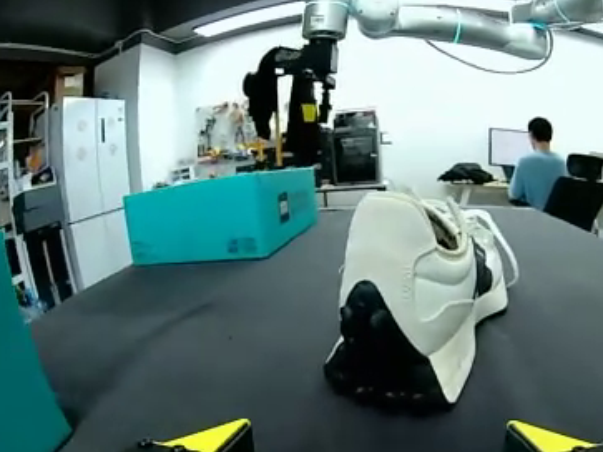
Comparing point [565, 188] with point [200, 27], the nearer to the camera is point [565, 188].
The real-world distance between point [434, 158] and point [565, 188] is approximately 1.47 m.
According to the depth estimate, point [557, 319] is 0.25 m from the camera.
